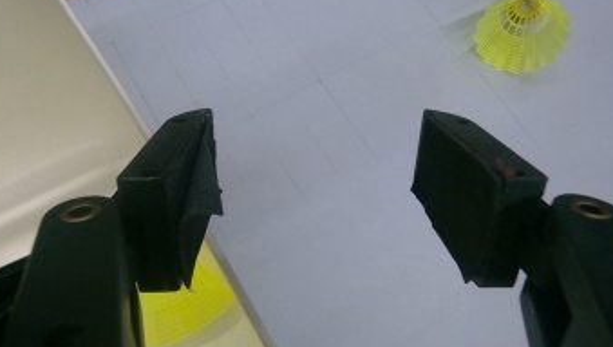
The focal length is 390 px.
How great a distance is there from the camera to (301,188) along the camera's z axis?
0.895ft

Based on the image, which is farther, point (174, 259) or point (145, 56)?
point (145, 56)

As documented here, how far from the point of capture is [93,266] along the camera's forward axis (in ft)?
0.20

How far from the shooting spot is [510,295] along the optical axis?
27.2 centimetres

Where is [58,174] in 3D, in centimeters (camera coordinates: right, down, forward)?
(-16.0, 0.1, 24.9)

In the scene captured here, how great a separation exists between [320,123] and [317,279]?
11.0 cm

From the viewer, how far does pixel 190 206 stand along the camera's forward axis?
88mm

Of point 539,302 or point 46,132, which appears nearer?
point 539,302

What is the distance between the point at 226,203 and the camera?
0.861ft

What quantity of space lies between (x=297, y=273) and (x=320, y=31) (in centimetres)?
18.9

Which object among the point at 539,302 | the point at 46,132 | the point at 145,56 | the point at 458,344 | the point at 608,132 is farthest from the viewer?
the point at 608,132

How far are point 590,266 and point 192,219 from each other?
0.245 ft

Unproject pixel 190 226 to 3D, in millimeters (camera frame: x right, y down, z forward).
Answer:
(-26, 12, 88)

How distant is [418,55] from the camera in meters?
0.32

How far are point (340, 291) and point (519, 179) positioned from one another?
0.644 feet

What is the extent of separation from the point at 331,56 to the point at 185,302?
0.21m

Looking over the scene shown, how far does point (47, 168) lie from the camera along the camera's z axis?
0.25 metres

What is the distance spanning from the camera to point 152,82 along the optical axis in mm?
280

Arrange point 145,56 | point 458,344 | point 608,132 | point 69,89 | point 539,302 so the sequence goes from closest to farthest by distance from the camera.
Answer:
point 539,302
point 69,89
point 458,344
point 145,56
point 608,132

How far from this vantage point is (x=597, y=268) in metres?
0.06

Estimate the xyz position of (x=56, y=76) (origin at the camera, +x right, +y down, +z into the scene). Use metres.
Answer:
(-0.130, -0.051, 0.200)

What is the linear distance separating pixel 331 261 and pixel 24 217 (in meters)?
0.20

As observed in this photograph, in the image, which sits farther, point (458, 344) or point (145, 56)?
point (145, 56)
